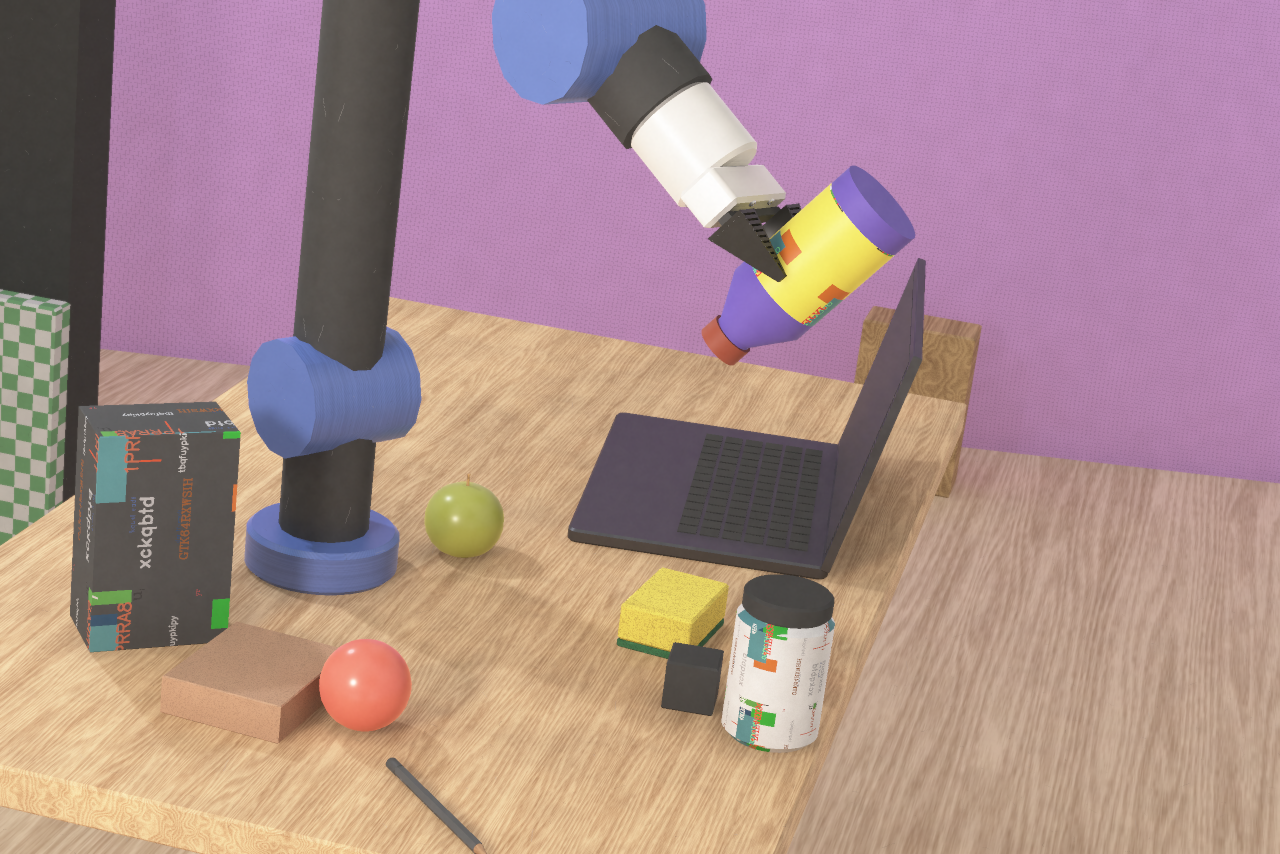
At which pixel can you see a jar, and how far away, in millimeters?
[779,663], 1663 millimeters

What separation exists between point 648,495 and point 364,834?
65.4cm

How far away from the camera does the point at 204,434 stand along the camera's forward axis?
1695mm

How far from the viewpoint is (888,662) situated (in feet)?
13.08

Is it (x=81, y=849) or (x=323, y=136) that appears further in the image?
(x=81, y=849)

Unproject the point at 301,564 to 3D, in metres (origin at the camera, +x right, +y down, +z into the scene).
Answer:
(-0.259, 0.105, 1.846)

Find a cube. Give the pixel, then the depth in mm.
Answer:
(692, 679), 1727 mm

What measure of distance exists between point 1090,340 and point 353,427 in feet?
11.11

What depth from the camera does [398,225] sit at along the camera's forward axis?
4.95 m

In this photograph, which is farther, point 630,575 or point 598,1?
point 630,575

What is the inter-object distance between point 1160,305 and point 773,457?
9.562ft

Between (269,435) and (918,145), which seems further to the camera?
(918,145)

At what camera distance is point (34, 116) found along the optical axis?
3628mm

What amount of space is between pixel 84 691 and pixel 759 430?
34.42 inches

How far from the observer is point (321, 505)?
1.86m

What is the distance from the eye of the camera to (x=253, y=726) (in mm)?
1619

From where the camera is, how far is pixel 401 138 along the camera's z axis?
1.78m

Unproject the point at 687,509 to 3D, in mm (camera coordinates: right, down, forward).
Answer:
(41, 71, 2089)

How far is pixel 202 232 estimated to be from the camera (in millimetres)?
4961
